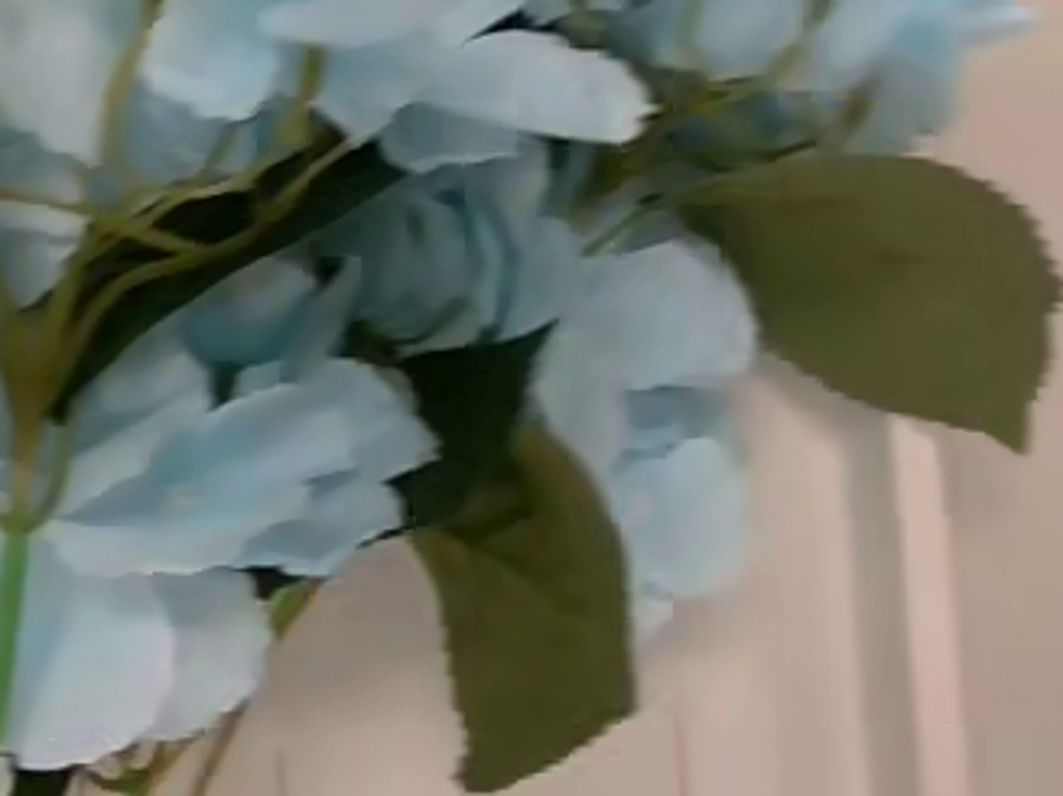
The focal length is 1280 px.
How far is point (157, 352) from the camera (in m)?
0.219
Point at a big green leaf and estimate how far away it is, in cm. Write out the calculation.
Position in the image: (889, 284)
Edge pixels: (692, 222), (1048, 325)
Apparent size = sqrt((1048 - 692)^2 + (325 - 222)^2) = 371 px
True size ≈ 8.1 cm
Depth = focal length * true size / apparent size = 1280 * 8.1 / 371 = 27.9 cm
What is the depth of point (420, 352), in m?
0.247
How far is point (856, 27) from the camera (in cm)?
26.3
